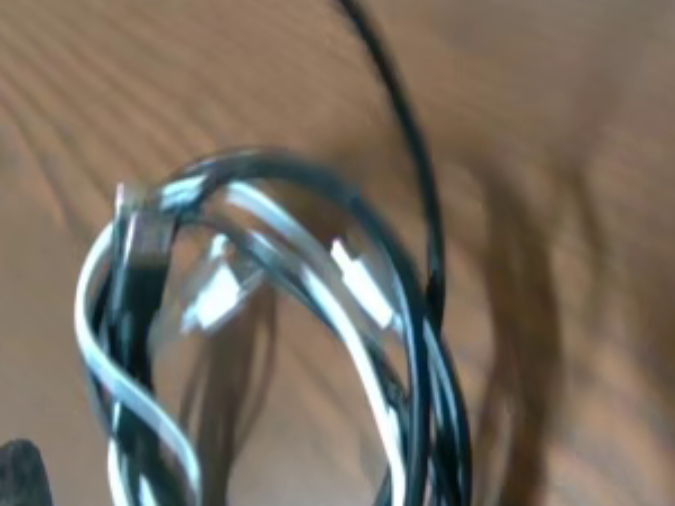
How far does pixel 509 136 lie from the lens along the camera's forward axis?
227 millimetres

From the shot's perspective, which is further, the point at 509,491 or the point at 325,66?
the point at 325,66

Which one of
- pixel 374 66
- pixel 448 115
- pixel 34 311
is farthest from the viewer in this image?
pixel 34 311

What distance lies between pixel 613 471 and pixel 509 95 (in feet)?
0.385

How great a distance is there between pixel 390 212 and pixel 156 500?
11.5 centimetres

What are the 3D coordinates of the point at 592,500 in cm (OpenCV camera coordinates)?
(6.5, 6.3, 18.4)

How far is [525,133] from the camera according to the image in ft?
0.739

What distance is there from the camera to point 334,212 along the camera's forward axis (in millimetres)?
246

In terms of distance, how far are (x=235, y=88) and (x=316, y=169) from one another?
0.066m

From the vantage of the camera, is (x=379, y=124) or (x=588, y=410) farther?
(x=379, y=124)

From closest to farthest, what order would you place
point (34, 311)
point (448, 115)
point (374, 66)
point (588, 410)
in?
point (588, 410) → point (448, 115) → point (374, 66) → point (34, 311)

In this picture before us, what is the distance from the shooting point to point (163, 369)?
259 millimetres

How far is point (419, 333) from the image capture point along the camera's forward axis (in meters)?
0.191

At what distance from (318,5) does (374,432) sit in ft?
0.540

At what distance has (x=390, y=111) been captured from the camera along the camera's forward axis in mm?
250

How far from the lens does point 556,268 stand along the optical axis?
0.679 ft

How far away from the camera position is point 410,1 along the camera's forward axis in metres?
0.263

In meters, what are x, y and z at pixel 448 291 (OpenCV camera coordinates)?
(0.034, 0.011, 0.220)

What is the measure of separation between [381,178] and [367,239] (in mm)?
22

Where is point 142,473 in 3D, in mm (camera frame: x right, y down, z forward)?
(-59, 68, 226)

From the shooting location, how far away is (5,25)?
1.246ft

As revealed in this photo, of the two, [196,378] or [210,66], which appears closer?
[196,378]
